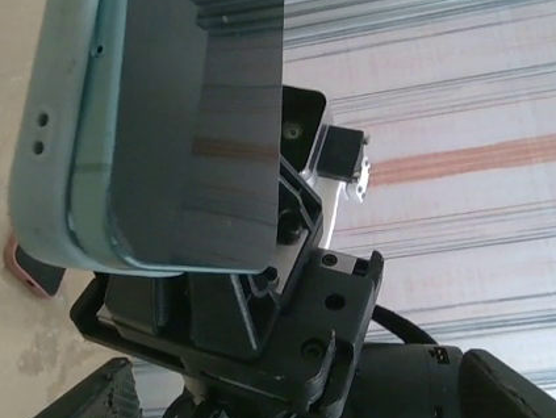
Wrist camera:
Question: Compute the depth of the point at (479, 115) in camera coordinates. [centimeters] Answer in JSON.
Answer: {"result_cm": 71.4}

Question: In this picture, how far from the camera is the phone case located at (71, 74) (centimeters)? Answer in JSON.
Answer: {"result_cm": 8.2}

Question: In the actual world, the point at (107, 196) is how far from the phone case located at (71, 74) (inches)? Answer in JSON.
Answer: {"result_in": 0.8}

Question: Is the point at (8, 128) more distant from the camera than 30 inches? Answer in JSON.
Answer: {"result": false}

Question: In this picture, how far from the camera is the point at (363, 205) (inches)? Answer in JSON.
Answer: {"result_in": 28.4}

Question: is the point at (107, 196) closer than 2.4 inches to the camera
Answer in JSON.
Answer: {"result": false}

